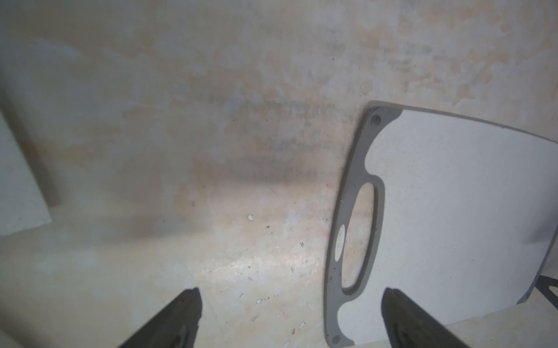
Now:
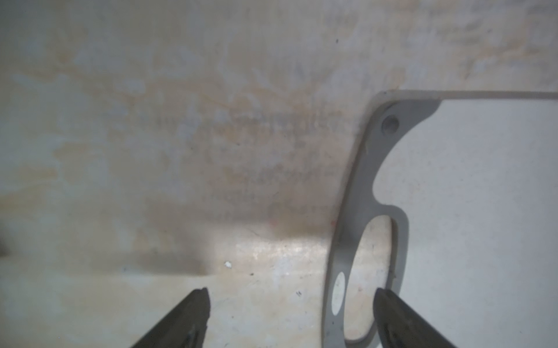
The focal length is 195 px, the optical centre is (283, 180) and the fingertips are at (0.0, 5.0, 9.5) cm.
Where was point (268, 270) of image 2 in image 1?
[280, 223]
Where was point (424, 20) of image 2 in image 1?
[381, 54]
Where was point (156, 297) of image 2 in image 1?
[187, 248]
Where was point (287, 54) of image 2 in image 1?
[302, 63]
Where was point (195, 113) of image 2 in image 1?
[239, 95]
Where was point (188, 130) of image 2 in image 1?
[232, 106]
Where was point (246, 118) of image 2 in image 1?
[274, 102]
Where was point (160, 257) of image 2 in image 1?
[196, 211]
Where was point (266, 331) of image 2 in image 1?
[274, 280]
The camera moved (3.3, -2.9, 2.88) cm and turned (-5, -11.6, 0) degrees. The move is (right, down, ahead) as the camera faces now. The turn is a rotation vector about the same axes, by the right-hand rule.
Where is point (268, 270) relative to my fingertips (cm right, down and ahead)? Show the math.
In image 1: (280, 223)
Lens distortion: small
Corrected for the turn = (280, 223) rotated by (5, 11.6, 0) degrees = (320, 206)
Disparity in y = 206 - 270 = -64 px
Pixels from centre = 206 - 180 = 26 px
Depth = (focal length × move down - pixels from centre × move ahead) / disparity = (195 × (-2.9) - 26 × 2.88) / (-64) = (-565.5 - 74.88) / (-64) = -640.38 / (-64) = 10.0 cm
Right of the camera ≈ -0.8 cm
Down from the camera ≈ 4.3 cm
Offset = (right, down, depth) - fingertips = (-0.8, 4.3, 10.0) - (0.0, 5.0, 9.5) = (-0.8, -0.7, 0.5) cm
Is that point where the fingertips would close? maybe
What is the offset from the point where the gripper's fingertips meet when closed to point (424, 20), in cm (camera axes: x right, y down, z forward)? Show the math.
In image 1: (381, 54)
Lens distortion: small
Corrected for the turn = (381, 54) rotated by (5, 11.6, 0) degrees = (447, 7)
Disparity in x = 447 - 424 = 23 px
Pixels from centre = 447 - 283 = 164 px
Depth = (focal length × move right - pixels from centre × move ahead) / disparity = (195 × 3.3 - 164 × 2.88) / 23 = (643.5 - 472.32) / 23 = 171.18 / 23 = 7.4 cm
Right of the camera ≈ 5.3 cm
Down from the camera ≈ -5.7 cm
Offset = (right, down, depth) - fingertips = (5.3, -5.7, 7.4) - (0.0, 5.0, 9.5) = (5.3, -10.7, -2.1) cm
Is that point where the fingertips would close? no
